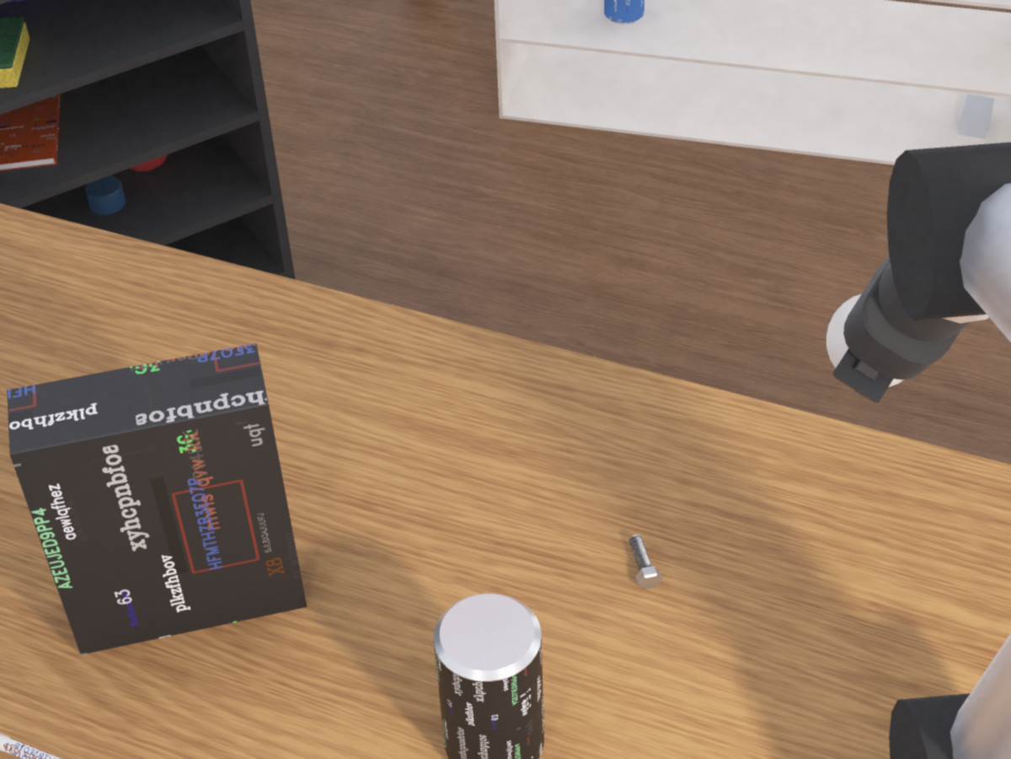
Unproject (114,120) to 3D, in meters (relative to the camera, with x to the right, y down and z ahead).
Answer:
(-0.503, -0.333, 2.167)

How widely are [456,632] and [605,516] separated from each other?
9.85 inches

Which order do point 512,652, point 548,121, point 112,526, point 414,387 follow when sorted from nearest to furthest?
point 512,652 < point 112,526 < point 414,387 < point 548,121

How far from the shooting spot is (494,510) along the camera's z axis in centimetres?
125.8

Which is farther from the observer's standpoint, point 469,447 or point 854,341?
point 469,447

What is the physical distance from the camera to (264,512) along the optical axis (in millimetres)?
1121

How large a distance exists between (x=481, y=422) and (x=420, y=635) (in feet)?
0.683

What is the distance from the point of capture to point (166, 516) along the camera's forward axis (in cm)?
110.1

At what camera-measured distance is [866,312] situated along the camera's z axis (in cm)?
104.1

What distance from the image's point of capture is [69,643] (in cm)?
118.4

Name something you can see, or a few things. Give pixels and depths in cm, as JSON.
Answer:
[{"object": "bolt", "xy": [644, 564], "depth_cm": 120.2}, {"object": "box", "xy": [157, 497], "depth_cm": 108.7}]

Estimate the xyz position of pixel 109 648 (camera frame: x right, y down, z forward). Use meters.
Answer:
(-0.277, 0.188, 1.178)

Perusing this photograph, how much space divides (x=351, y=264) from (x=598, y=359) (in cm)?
127.9

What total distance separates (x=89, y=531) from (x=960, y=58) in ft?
6.383

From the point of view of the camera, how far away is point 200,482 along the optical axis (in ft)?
3.566

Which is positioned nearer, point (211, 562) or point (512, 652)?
point (512, 652)

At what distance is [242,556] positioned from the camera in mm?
1145

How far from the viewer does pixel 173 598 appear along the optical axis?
3.800ft
